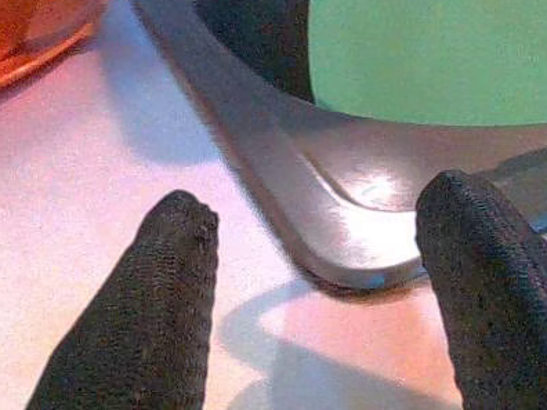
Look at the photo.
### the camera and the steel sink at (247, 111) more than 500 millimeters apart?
no

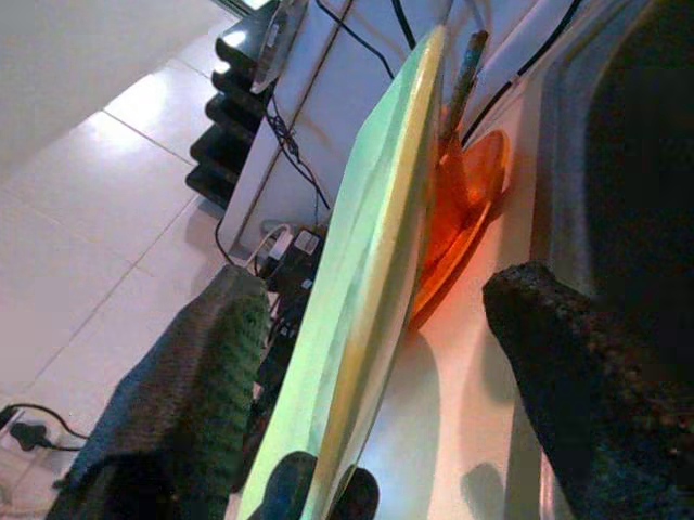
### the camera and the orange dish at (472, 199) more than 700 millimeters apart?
no

